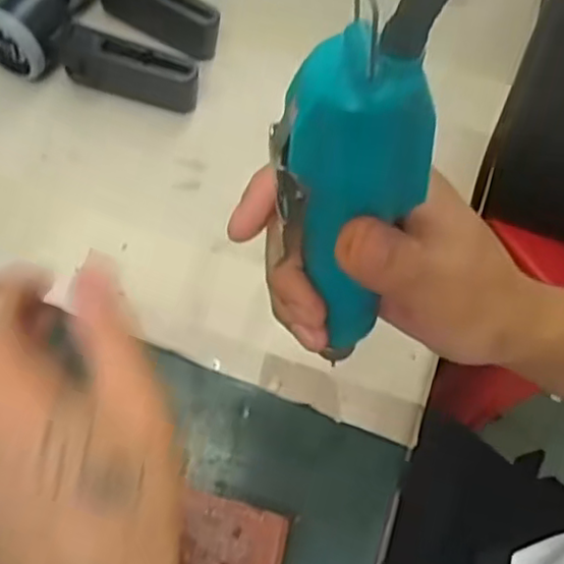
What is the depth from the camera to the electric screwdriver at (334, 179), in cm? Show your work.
Opposite edges: (425, 75), (329, 350)
True size across the line of sight ≈ 10.2 cm
Size in the image = √((425 - 329)² + (350 - 75)²) = 291 px
Focal length ≈ 680 px
Depth = focal length · true size / size in the image = 680 · 10.2 / 291 = 23.8 cm
